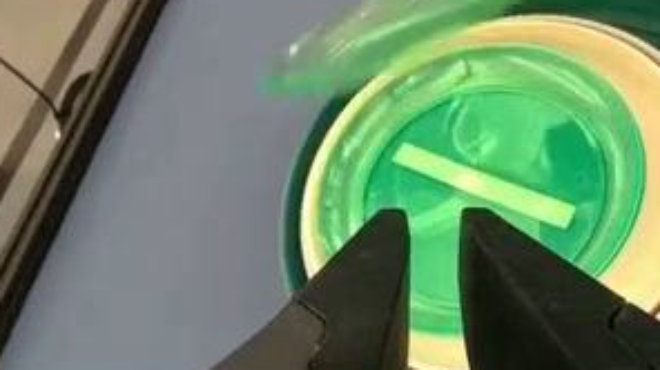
Between the surface at (x=545, y=7) and the surface at (x=609, y=163), the lens is nearest to the surface at (x=609, y=163).
The photo places the surface at (x=108, y=206) at a depth of 485 mm.
The estimated distance from the surface at (x=90, y=21) to the surface at (x=471, y=310) is 2297 mm.
Measured from the camera, the farther of the surface at (x=471, y=310) and the surface at (x=90, y=21) is the surface at (x=90, y=21).
From where the picture was taken, the surface at (x=137, y=7) is about 578 mm away.
